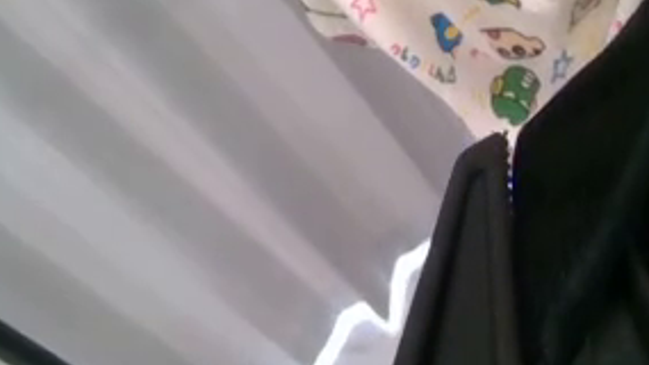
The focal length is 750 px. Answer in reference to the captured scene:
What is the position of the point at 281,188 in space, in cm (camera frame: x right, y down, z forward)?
(-6.8, 1.0, 130.2)

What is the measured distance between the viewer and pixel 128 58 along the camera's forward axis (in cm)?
110.8

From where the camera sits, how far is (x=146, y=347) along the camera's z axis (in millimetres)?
1330

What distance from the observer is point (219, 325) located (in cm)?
137.1

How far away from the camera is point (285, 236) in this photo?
1343mm

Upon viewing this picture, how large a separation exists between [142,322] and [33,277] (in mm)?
199

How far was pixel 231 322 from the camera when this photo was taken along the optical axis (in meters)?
1.378

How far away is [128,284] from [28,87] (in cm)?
36.2

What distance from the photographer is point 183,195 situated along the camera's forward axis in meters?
1.238

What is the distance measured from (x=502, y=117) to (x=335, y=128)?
0.720 meters

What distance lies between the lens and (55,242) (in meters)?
1.187

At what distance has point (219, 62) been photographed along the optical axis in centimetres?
116.7

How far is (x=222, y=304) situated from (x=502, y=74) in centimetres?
89.1

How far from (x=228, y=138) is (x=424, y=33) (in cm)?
68.1

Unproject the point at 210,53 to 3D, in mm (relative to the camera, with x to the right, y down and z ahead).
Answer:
(-165, -193, 1155)

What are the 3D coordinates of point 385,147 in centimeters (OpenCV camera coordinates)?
(11.7, -6.5, 136.2)

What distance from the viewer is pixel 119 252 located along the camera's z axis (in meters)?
1.237

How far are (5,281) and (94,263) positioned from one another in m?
0.122
